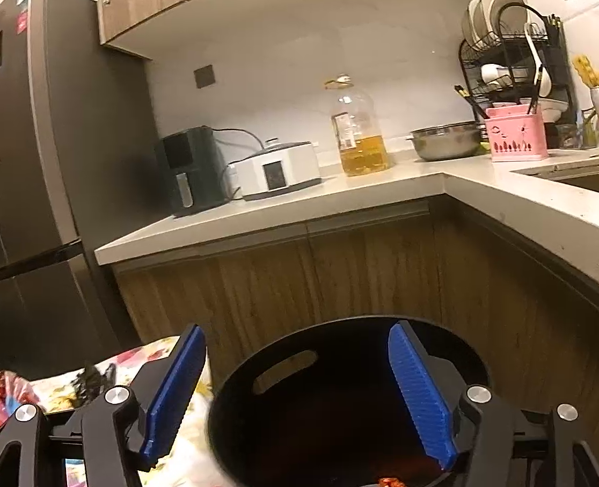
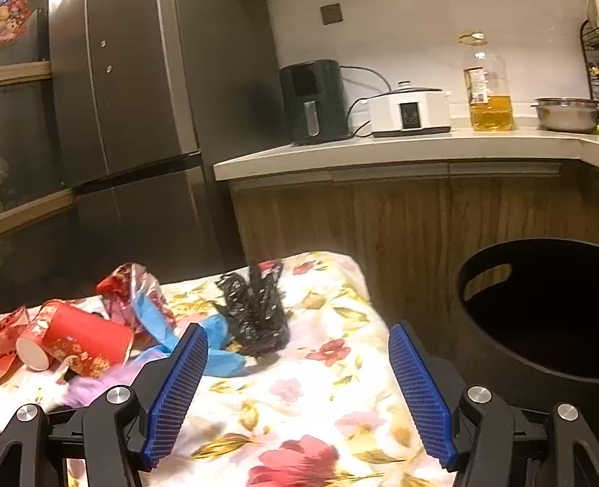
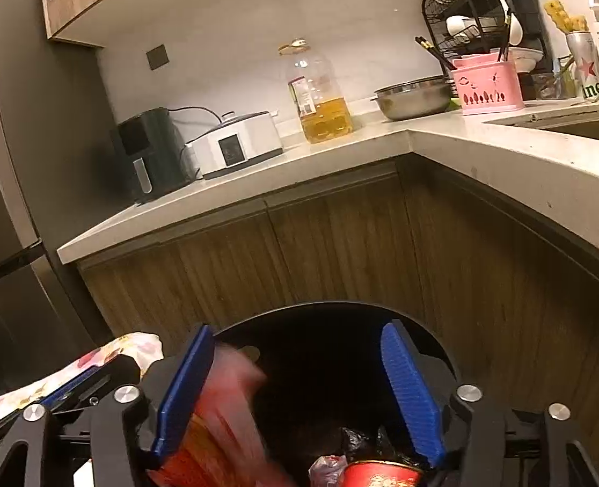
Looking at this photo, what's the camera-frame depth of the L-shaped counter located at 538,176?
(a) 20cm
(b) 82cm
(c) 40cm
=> (a)
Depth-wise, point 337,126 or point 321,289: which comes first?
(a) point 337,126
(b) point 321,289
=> (b)
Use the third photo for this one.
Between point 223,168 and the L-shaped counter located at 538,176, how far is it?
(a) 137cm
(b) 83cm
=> (b)
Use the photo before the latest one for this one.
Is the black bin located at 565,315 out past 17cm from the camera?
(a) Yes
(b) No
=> (a)
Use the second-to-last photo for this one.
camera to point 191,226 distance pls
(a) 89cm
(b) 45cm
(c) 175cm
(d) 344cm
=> (a)
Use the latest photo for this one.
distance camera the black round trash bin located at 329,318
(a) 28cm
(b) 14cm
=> (a)
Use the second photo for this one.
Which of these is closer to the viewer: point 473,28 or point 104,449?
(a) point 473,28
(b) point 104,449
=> (b)
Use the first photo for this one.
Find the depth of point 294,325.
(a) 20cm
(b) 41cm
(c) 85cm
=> (c)
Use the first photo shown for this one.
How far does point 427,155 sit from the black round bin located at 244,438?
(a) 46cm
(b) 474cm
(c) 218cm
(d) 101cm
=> (d)
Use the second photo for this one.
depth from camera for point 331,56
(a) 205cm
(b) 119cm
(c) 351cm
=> (b)
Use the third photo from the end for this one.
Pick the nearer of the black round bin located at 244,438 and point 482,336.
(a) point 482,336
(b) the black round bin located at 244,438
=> (b)
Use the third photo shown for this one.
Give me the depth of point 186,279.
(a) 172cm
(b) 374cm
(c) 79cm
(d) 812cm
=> (c)
